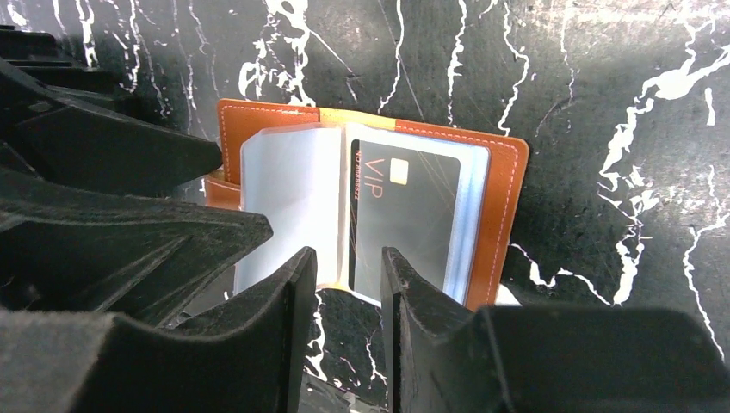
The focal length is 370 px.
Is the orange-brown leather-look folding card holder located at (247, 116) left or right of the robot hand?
Left.
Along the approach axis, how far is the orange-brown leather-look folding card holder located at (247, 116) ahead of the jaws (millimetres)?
About 82 millimeters.
